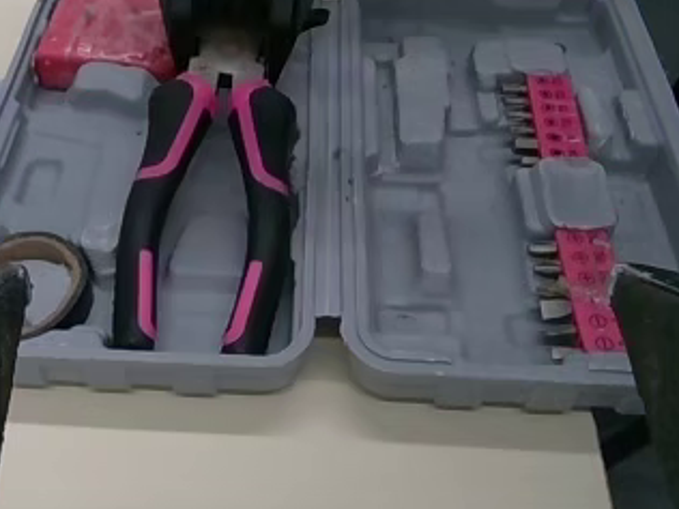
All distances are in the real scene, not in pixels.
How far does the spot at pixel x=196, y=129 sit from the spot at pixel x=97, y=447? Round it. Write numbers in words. Eleven centimetres
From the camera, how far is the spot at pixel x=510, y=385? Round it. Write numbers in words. Twenty-four centimetres
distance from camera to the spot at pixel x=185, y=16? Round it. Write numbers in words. Twenty-nine centimetres
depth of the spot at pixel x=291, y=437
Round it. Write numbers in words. Twenty-four centimetres
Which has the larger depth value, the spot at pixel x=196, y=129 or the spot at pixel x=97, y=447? The spot at pixel x=196, y=129
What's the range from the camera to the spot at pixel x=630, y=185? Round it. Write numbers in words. Thirty centimetres
